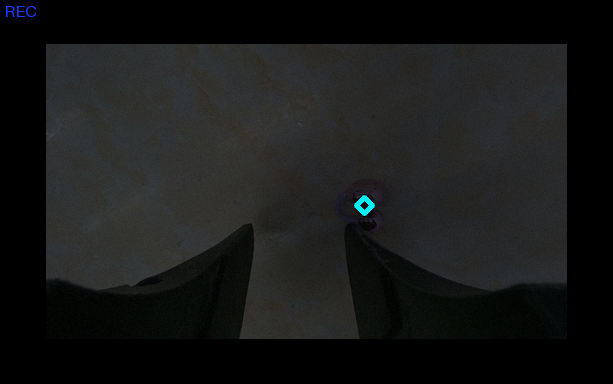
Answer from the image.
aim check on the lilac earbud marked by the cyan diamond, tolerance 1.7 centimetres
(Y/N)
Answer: N
